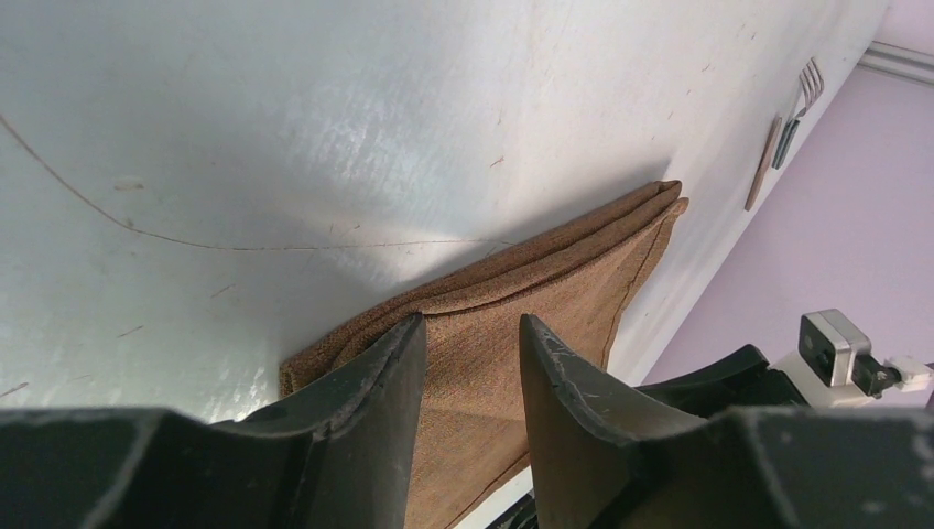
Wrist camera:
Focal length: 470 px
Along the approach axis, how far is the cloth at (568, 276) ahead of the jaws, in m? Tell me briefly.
Around 0.04 m forward.

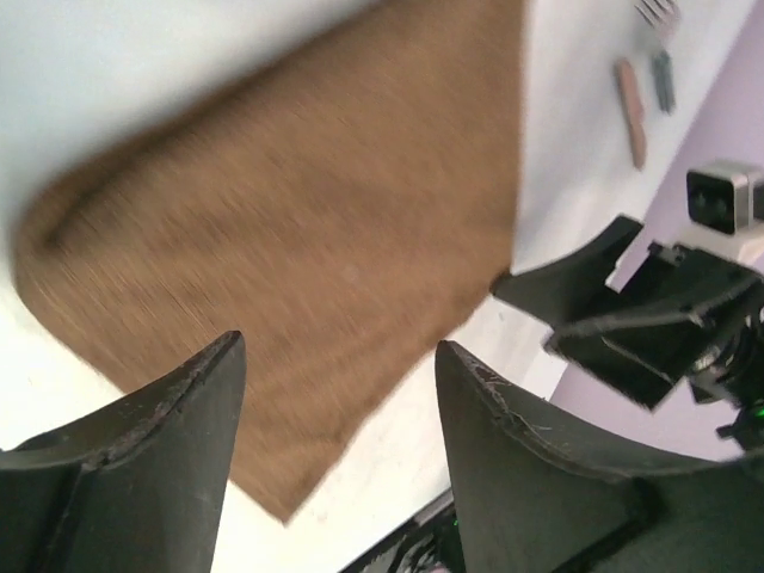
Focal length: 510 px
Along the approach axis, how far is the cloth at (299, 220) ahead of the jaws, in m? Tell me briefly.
Around 0.07 m forward.

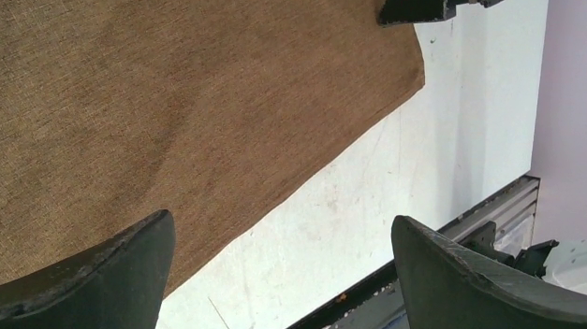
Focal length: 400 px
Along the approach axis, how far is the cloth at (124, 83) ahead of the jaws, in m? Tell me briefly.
Around 0.12 m forward.

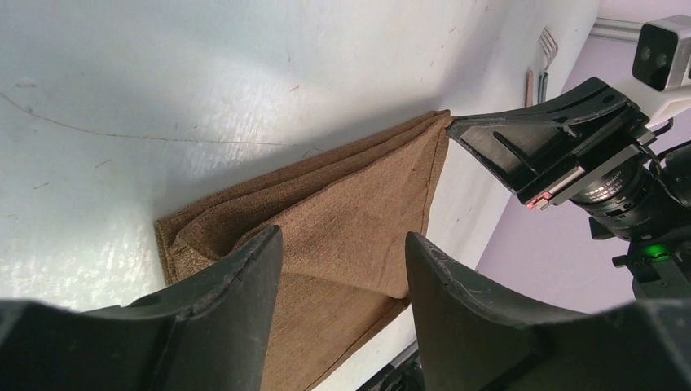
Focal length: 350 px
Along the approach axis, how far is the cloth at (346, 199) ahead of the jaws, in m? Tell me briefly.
Around 0.06 m forward.

